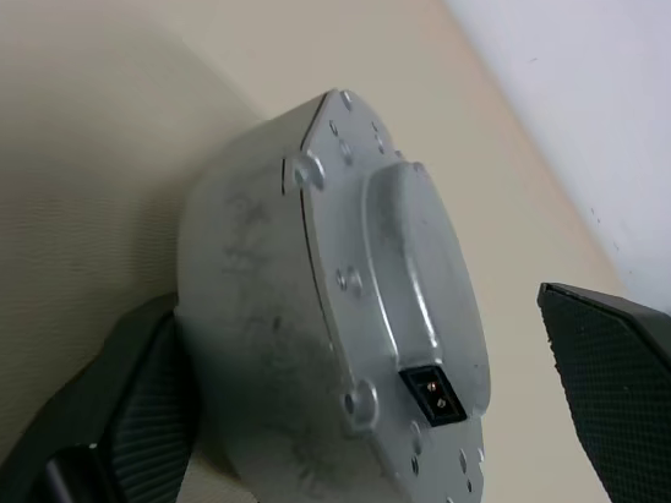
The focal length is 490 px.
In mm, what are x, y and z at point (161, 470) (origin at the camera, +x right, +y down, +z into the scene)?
(-25, 32, 69)

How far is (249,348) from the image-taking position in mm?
72

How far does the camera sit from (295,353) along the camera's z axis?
0.226 ft

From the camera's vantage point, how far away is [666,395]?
0.063m

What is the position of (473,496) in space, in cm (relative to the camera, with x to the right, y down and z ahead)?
(2.8, 5.0, 9.5)

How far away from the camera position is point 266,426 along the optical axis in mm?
74

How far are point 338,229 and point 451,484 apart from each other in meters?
0.052

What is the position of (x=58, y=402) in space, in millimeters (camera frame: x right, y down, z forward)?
(-36, 19, 61)

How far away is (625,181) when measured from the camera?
51.9 cm

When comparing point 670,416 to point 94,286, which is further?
point 94,286

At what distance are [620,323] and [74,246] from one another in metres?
0.097

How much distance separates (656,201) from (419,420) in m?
0.572

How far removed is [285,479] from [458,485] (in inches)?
1.37

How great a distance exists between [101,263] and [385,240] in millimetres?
56

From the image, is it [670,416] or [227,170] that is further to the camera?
[227,170]

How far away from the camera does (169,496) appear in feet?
0.235

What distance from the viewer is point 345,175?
0.087 meters

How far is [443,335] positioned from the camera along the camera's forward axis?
8.2 centimetres

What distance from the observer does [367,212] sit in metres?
0.085
